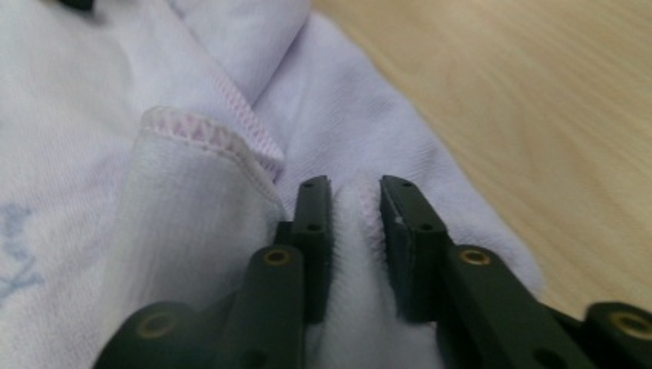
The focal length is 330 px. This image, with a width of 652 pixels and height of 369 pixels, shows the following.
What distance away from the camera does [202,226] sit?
80mm

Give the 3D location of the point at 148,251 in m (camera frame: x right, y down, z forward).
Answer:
(-0.040, 0.015, 0.075)

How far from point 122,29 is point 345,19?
0.12 m

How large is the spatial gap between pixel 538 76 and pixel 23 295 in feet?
0.68

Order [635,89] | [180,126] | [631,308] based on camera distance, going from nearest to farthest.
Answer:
[631,308]
[180,126]
[635,89]

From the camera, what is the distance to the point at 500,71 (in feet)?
0.49

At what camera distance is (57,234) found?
0.361 ft

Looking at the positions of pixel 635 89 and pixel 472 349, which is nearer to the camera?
pixel 472 349

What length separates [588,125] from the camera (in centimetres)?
13.4

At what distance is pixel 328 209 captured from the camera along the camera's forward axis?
89 mm

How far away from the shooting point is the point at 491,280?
0.06 meters

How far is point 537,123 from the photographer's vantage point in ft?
0.45

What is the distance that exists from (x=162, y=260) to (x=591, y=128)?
161 millimetres

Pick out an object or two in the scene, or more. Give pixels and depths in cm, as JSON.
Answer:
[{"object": "towel", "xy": [76, 116], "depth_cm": 15.2}]

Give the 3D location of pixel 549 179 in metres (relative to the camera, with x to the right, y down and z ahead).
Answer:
(0.085, -0.002, 0.126)

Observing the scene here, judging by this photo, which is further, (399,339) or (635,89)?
(635,89)

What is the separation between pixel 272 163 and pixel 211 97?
0.04 meters

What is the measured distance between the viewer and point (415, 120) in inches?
4.94
